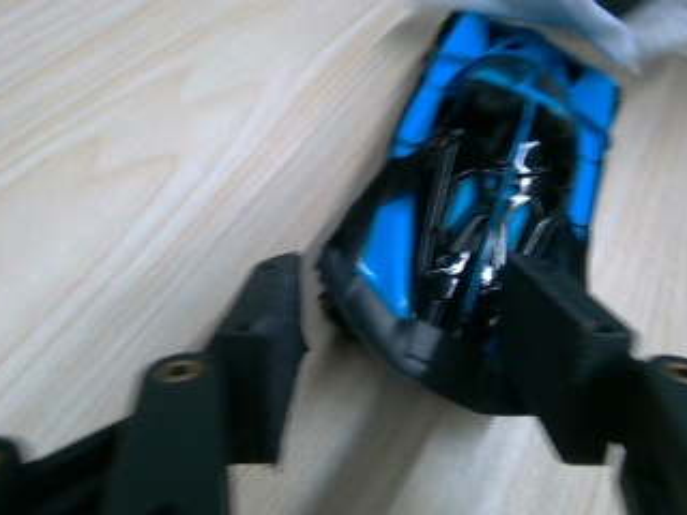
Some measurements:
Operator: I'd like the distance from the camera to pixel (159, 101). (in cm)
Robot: 15.3
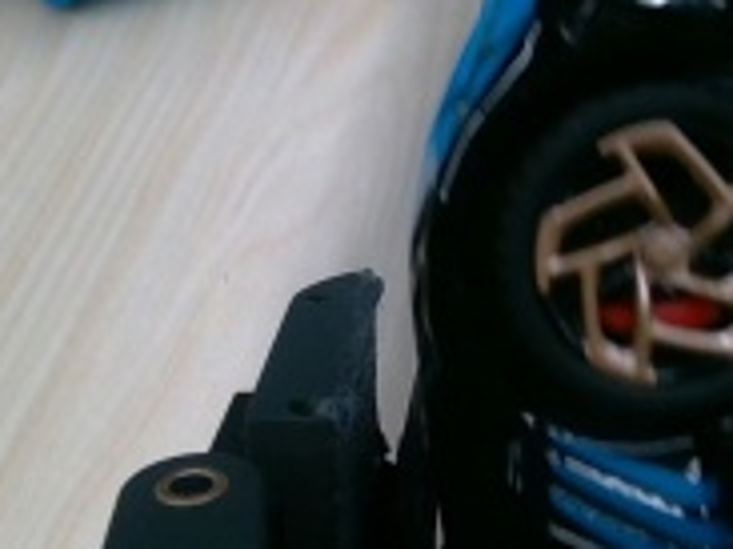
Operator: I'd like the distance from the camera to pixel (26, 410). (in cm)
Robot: 22.0
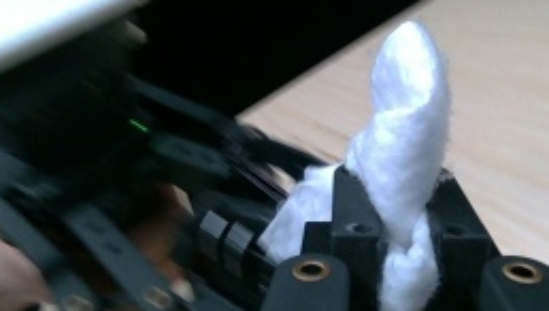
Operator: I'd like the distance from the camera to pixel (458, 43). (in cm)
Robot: 45.8
